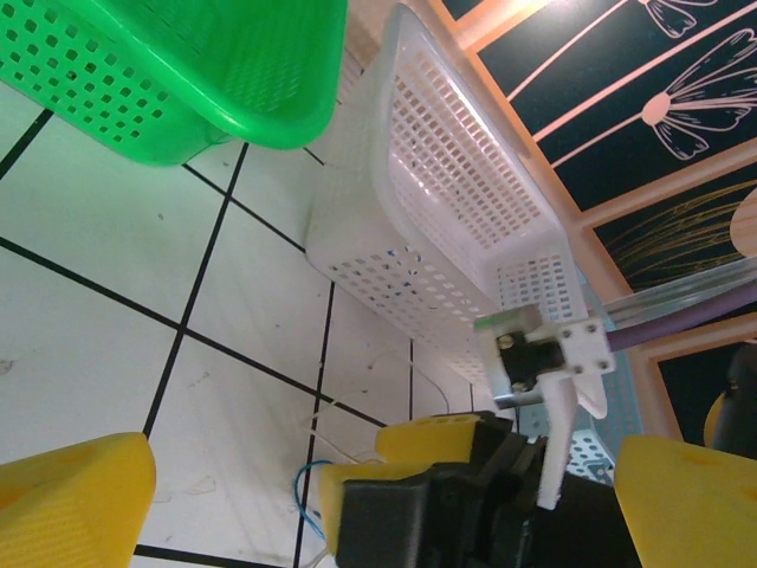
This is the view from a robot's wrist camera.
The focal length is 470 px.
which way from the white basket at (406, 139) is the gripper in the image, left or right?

left

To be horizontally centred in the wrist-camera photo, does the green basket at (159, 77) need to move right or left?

right

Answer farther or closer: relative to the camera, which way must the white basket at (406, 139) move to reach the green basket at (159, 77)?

closer

